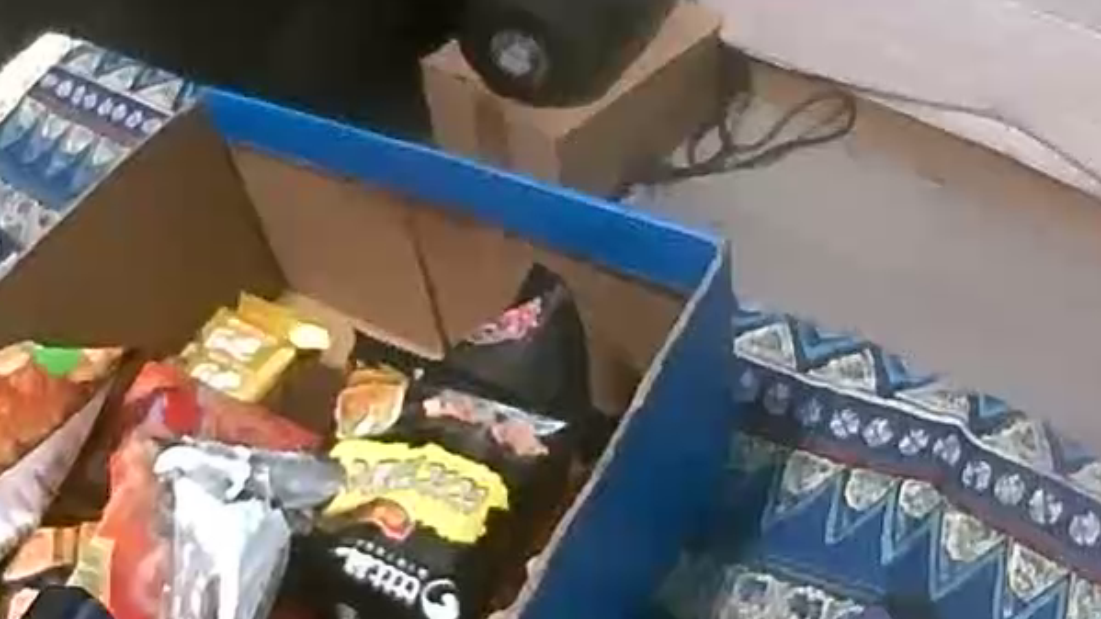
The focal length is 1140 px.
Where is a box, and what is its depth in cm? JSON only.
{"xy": [600, 144], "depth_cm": 95.7}
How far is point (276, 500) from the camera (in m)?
0.266
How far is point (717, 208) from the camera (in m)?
0.991
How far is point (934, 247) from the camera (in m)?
0.923
